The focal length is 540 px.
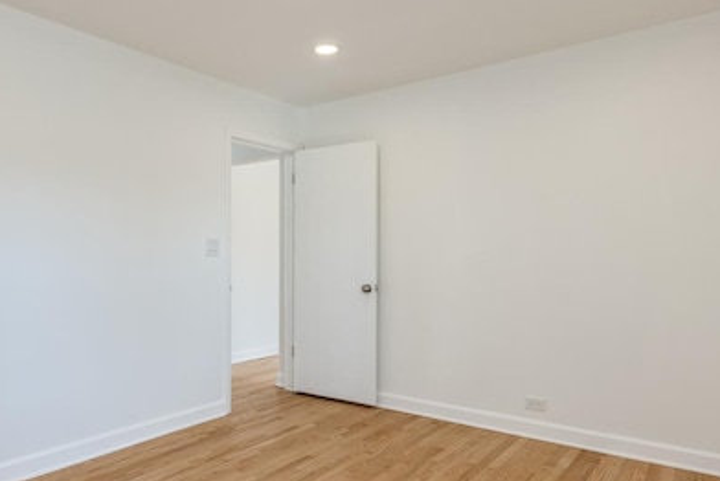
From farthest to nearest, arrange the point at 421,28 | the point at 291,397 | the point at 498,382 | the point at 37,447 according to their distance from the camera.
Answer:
the point at 291,397 → the point at 498,382 → the point at 421,28 → the point at 37,447

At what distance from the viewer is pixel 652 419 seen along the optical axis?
3.36 m

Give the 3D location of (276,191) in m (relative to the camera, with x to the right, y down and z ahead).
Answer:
(-1.10, -0.62, 6.78)

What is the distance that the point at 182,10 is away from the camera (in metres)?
2.84

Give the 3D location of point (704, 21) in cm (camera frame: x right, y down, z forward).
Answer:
(187, -121, 330)

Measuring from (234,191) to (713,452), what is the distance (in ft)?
16.0

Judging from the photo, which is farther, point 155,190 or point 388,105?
point 388,105

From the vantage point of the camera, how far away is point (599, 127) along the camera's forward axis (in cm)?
358

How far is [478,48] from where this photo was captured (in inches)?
142

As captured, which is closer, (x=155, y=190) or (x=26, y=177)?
(x=26, y=177)

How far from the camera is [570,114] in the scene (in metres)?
3.68

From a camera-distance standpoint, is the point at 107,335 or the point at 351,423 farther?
the point at 351,423

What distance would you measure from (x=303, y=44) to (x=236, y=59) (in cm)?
52

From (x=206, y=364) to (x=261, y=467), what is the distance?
108 centimetres

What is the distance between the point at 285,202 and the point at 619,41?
2.69 m

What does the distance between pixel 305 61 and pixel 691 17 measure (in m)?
2.24

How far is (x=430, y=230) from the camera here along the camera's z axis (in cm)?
417

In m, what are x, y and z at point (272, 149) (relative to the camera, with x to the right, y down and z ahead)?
(-0.77, -0.78, 4.56)

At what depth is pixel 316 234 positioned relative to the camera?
15.0ft

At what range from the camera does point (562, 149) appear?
369 centimetres

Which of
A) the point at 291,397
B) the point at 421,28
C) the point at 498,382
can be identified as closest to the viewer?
the point at 421,28

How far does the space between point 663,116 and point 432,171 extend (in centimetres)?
145

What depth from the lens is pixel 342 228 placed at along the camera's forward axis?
4457mm
